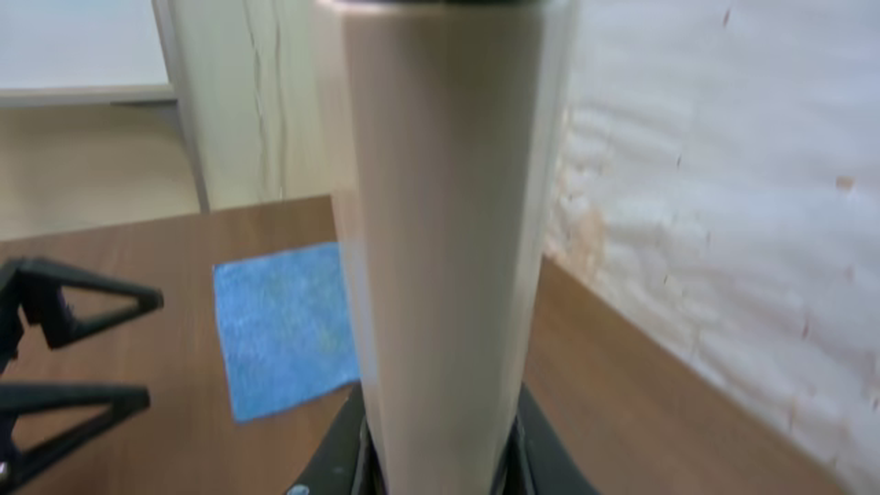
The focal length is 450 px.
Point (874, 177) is 259 millimeters above the table.
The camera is 378 millimeters above the table.
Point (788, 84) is 314 millimeters above the table.
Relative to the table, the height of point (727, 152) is 241 millimeters.
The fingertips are 300 millimeters off the table.
